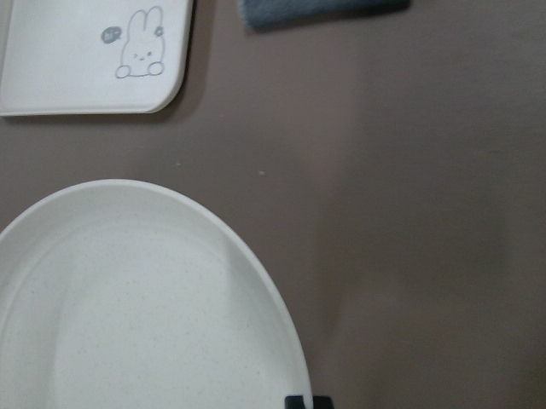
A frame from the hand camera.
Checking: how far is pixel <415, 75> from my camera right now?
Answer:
It's about 8.8 inches away.
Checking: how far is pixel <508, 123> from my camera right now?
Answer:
It's about 7.8 inches away.
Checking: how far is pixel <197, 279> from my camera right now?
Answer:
It's about 7.4 inches away.
